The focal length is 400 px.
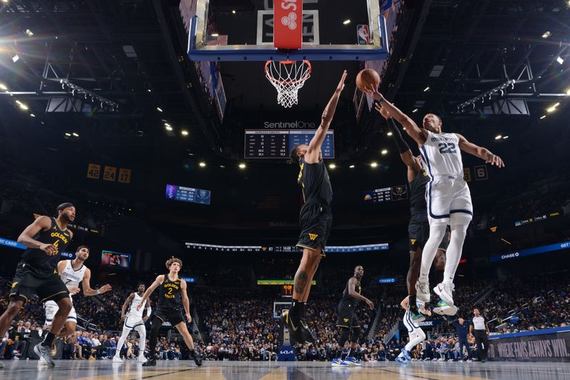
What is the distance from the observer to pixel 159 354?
719 inches

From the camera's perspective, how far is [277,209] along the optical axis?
29250mm

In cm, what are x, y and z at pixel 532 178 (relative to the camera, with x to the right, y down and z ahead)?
(1516, -70, 2472)

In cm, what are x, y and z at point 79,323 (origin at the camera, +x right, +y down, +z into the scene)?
(-1025, 664, 2012)

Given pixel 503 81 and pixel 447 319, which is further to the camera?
pixel 447 319

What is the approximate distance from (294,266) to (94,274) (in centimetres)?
1413

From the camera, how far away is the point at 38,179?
23.1 metres

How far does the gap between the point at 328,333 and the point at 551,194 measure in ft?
50.6

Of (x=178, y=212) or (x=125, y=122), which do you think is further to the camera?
(x=178, y=212)

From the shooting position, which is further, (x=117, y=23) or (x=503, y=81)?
(x=503, y=81)

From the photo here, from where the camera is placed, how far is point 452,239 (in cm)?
461

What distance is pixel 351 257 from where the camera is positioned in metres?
32.2

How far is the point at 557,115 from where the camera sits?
21.2 metres

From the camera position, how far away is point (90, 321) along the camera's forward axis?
67.2 ft

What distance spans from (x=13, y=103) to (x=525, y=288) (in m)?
29.1

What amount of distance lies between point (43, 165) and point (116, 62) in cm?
1375

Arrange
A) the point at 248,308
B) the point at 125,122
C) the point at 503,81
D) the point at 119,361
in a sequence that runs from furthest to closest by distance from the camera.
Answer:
the point at 248,308 → the point at 125,122 → the point at 503,81 → the point at 119,361

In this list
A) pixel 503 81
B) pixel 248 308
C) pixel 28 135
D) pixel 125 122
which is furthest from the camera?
pixel 248 308

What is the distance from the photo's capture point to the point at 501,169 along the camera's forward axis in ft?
84.0

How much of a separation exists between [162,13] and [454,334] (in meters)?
19.2

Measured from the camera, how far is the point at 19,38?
1265cm

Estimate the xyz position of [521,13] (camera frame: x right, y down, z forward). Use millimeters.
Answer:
(6574, -4899, 11234)

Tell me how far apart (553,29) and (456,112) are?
16.4ft
